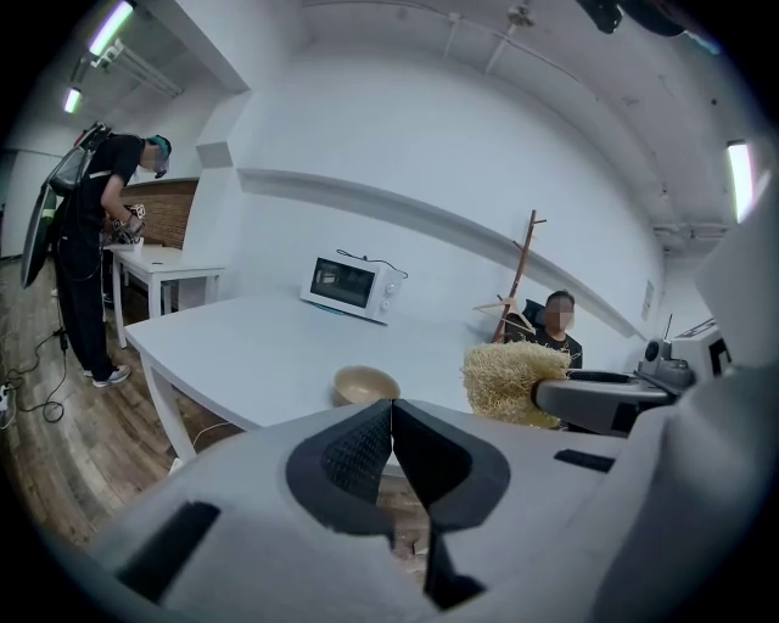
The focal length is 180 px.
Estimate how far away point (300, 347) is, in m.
0.436
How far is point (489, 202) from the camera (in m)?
1.036
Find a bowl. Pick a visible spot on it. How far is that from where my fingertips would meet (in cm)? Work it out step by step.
Where the fingertips would meet: at (402, 395), depth ≈ 11.0 cm
Bowl: at (358, 383), depth ≈ 33.0 cm
Forward = object depth - fingertip depth = 33.0 - 11.0 = 22.0 cm
Right of the fingertips ≈ -6.8 cm
Down from the fingertips ≈ 8.4 cm
Distance = √(forward² + right² + down²) = √(22.0² + (-6.8)² + 8.4²) = 24.5 cm
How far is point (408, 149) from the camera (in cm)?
96.8
